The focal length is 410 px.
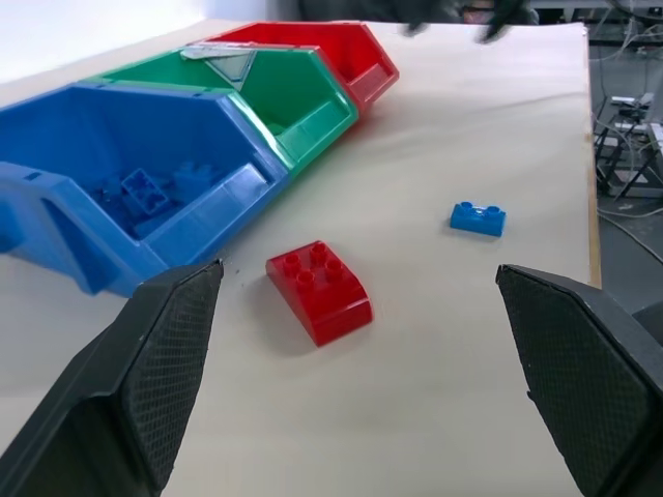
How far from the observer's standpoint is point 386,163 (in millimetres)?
328

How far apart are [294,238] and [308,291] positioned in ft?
0.22

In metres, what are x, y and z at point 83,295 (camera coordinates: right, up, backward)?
(-0.141, -0.026, -0.230)

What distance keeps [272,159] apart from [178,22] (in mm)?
745

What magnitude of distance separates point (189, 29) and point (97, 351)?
0.95 metres

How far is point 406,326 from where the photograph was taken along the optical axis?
0.631ft

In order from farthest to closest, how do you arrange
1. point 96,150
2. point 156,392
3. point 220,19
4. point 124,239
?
1. point 220,19
2. point 96,150
3. point 124,239
4. point 156,392

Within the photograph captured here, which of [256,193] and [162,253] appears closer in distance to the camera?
[162,253]

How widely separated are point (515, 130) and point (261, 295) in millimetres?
277

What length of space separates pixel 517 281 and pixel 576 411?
0.03m

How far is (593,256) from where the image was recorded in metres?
0.22

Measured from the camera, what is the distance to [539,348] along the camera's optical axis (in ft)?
0.28

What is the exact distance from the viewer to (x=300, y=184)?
1.024 ft

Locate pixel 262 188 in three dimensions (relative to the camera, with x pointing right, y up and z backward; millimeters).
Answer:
(-41, 37, -248)

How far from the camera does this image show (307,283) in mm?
194

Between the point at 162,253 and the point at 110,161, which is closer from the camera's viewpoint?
the point at 162,253

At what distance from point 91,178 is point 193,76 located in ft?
0.52

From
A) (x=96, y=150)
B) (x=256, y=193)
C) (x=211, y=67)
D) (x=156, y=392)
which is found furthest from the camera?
(x=211, y=67)

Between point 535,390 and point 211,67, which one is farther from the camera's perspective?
point 211,67

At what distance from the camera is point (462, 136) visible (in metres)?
0.36

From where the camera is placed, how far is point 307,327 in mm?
195

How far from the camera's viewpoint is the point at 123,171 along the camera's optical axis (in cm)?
30.5

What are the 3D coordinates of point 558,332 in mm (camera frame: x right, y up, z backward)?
(43, -16, -76)
